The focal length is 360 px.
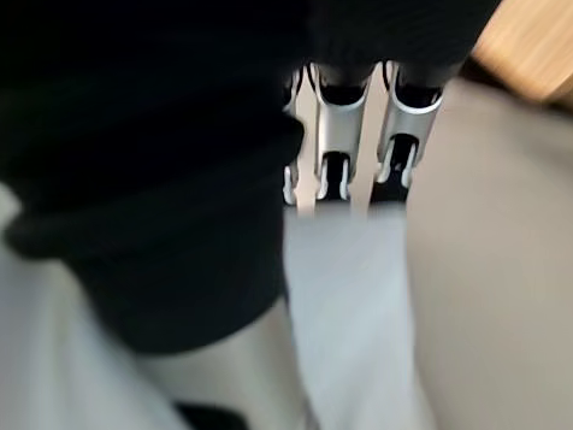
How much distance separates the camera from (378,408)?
0.560 ft

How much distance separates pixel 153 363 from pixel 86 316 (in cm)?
3.2

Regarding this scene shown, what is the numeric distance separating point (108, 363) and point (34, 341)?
0.03m

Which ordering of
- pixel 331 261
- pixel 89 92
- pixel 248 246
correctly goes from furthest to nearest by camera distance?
1. pixel 331 261
2. pixel 248 246
3. pixel 89 92

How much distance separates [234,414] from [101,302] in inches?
1.73

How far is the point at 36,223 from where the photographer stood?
6.4cm

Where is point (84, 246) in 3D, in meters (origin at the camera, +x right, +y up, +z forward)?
(-0.036, -0.006, 0.065)

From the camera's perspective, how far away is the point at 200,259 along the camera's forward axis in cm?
7.1

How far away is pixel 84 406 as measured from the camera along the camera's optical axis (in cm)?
9.4

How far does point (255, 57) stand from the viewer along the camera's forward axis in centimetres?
5.7

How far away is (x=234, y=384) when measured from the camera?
8.6 centimetres

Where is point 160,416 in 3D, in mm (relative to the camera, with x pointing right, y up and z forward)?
(-33, -52, 92)

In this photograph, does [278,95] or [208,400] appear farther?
[208,400]

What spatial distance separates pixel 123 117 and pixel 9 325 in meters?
0.09

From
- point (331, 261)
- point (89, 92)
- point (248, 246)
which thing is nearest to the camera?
point (89, 92)

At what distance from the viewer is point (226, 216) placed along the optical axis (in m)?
0.07

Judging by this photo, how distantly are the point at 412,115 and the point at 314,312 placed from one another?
0.283 feet

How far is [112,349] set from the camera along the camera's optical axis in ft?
0.32

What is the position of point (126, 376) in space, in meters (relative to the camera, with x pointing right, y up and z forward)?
(-0.042, -0.043, 0.094)

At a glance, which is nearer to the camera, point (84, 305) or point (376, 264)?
point (84, 305)

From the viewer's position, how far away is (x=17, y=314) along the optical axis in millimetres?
109
